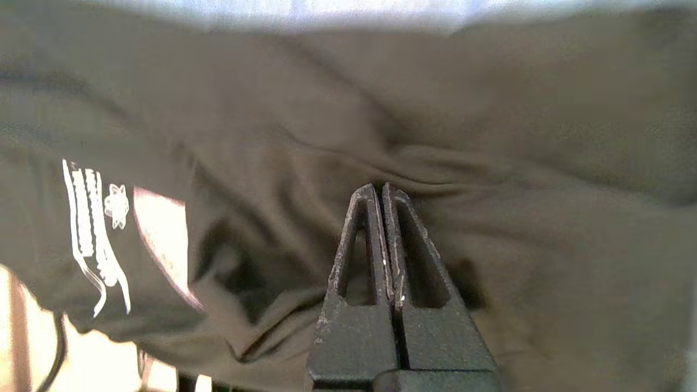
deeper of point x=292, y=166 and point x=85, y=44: point x=85, y=44
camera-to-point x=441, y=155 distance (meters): 0.127
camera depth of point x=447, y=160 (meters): 0.127
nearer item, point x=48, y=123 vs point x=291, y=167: point x=291, y=167
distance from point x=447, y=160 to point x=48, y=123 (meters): 0.203
